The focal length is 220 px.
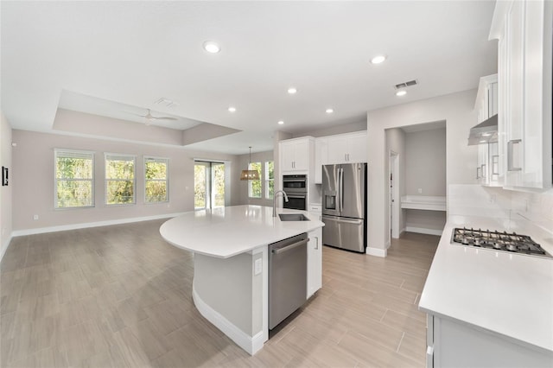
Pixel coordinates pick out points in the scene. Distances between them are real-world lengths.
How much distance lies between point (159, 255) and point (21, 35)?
11.1ft

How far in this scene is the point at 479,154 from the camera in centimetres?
244

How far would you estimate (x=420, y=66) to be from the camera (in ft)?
8.13

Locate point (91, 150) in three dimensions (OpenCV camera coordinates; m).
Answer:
(-5.47, -0.98, 6.38)

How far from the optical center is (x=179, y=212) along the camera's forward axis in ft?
27.6

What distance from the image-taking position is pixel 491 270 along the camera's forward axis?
47.2 inches

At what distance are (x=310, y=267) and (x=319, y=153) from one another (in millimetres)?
3062

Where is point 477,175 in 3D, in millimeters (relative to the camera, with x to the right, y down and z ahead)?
(2438, -100, 2627)

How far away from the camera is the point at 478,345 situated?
2.67 ft

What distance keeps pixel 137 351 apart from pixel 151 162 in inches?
279

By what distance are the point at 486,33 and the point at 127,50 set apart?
10.9ft

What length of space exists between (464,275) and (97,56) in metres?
3.53

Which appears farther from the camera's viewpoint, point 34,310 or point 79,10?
point 34,310

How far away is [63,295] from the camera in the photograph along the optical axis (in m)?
2.60

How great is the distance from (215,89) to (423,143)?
5.16 meters

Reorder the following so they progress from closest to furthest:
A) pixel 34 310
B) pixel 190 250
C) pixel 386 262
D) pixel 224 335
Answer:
pixel 190 250 → pixel 224 335 → pixel 34 310 → pixel 386 262

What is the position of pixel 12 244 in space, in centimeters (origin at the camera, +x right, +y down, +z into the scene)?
(-563, 130, 462)

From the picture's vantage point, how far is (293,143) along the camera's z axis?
5074 mm

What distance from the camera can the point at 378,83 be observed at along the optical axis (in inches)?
114

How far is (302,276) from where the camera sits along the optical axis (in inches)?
87.5

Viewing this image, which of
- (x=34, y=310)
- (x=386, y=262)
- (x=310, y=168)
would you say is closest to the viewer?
(x=34, y=310)

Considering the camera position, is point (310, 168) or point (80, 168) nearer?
point (310, 168)

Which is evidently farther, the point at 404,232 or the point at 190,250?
the point at 404,232
